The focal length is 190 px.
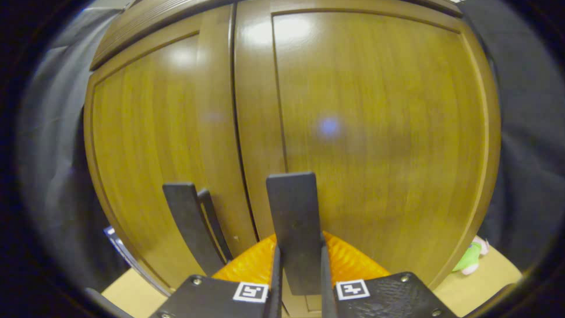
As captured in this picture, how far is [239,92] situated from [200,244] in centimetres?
13.5

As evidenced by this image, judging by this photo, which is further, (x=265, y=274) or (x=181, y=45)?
(x=181, y=45)

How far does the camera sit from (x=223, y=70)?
0.122m

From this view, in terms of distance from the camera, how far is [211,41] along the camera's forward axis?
0.117 metres

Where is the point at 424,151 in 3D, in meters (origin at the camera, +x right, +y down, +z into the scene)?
(0.117, -0.007, 0.122)

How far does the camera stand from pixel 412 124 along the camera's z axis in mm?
119

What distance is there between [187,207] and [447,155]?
0.219 m

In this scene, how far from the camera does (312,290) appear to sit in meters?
0.115

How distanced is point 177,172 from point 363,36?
0.208 meters

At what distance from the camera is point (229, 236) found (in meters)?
0.150

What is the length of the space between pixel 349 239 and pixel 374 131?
0.110 metres

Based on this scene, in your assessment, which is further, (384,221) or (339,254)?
(384,221)

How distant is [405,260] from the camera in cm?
14.8

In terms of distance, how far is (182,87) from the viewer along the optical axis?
13.6 centimetres

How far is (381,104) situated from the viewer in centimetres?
11.9

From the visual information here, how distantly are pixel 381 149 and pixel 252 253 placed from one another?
0.409ft

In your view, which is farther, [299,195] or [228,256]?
[228,256]

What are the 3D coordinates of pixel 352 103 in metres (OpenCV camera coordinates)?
(0.049, -0.045, 0.122)

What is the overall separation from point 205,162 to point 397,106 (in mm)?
157

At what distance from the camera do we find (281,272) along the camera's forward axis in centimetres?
9.0

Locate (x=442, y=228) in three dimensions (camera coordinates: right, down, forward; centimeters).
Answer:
(17.4, 8.9, 13.5)
